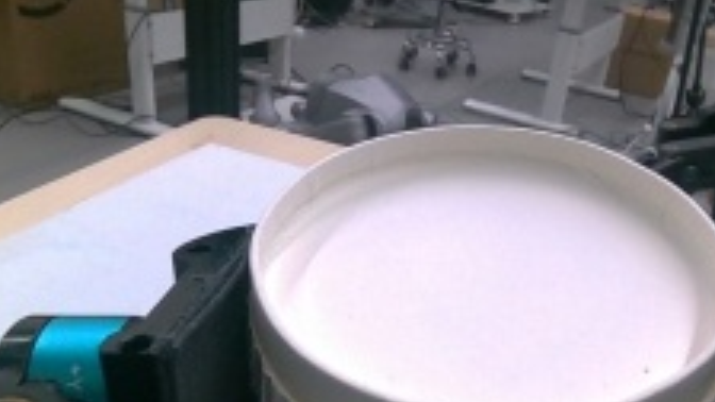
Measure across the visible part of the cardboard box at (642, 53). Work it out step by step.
Actual span ≈ 37.7 cm
Endpoints: (634, 95), (651, 11)
Span in the image = √((651 - 634)² + (95 - 11)²) = 86 px
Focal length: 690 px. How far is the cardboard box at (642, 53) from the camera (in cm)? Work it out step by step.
Distance = focal length · actual span / span in the image = 690 · 37.7 / 86 = 302.5 cm
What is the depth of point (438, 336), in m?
0.08
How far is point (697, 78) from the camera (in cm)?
178.6
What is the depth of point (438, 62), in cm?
335.7
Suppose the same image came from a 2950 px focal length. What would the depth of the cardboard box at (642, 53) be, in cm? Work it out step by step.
Distance = focal length · actual span / span in the image = 2950 · 37.7 / 86 = 1293.2 cm
